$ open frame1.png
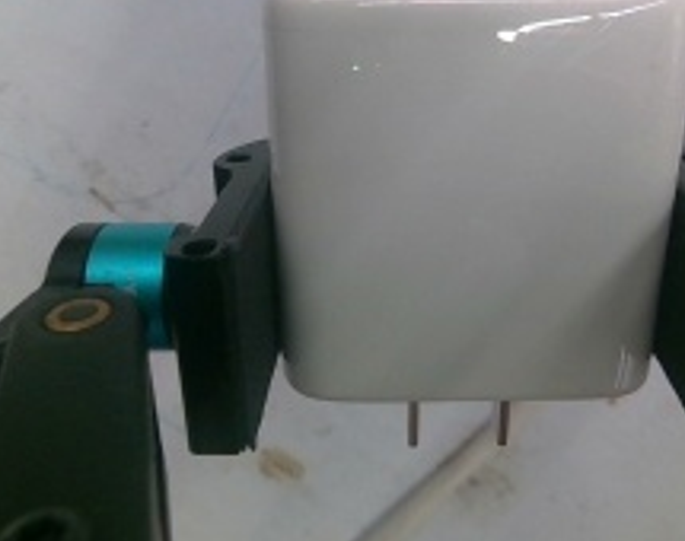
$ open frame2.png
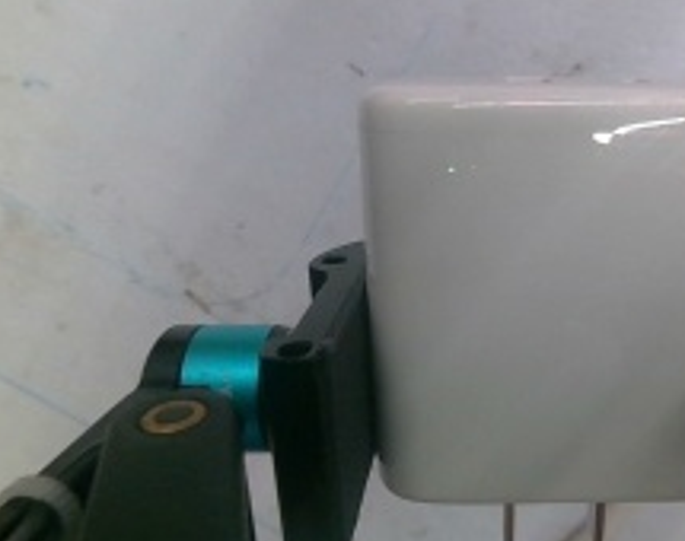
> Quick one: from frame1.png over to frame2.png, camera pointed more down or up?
Up
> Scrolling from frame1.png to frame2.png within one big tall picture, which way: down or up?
Up
